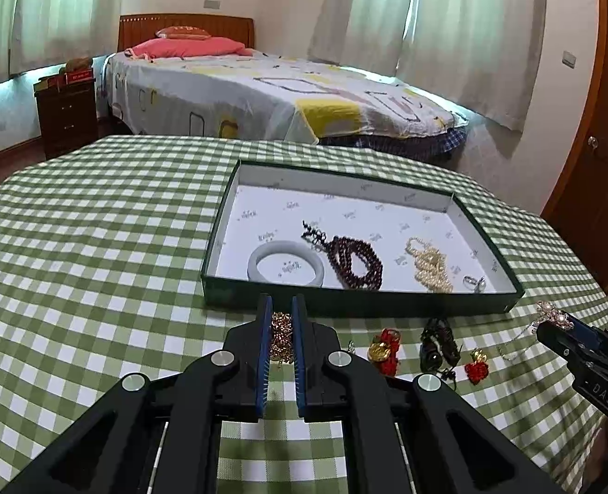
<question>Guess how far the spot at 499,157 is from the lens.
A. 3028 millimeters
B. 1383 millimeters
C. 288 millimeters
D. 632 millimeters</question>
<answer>B</answer>
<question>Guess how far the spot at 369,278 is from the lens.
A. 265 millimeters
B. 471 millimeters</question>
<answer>A</answer>
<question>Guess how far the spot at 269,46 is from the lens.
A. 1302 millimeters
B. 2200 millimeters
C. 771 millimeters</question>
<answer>B</answer>
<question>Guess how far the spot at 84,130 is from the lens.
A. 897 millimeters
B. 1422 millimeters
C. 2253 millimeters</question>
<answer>B</answer>
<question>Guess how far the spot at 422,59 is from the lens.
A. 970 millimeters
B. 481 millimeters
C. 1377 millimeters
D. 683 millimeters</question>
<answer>C</answer>
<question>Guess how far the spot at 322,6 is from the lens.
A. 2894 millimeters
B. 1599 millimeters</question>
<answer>B</answer>
